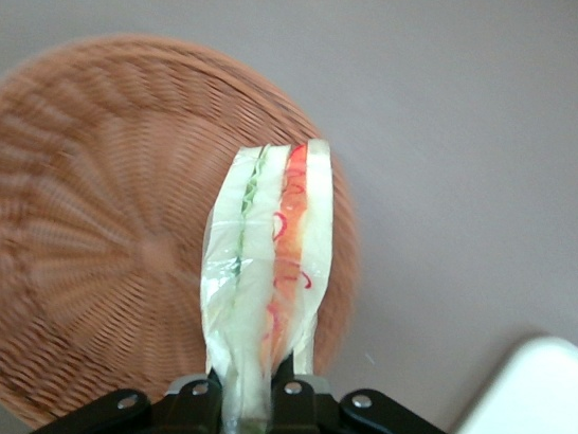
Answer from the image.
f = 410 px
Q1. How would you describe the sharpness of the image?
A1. The image is somewhat soft and slightly blurred.

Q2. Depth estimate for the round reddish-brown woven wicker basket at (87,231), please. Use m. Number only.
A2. 0.320

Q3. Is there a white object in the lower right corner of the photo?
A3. Yes, there is.

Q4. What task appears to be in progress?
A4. The gripper appears to be moving a wrapped sandwich into or out of a wicker basket.

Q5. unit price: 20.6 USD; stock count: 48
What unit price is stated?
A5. 20.6 USD

